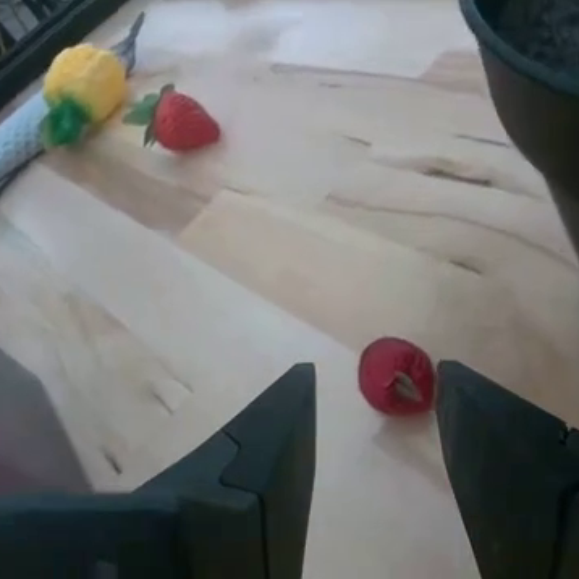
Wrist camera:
Operator: How far is the small red berry seen at (395, 369) from me, looking through this camera? Report lengths in centimeters.
Robot: 14.8
Operator: Would a 6.1 centimetres slot accommodate the strawberry seen at (183, 126) widthwise? Reply YES or NO.
Robot: YES.
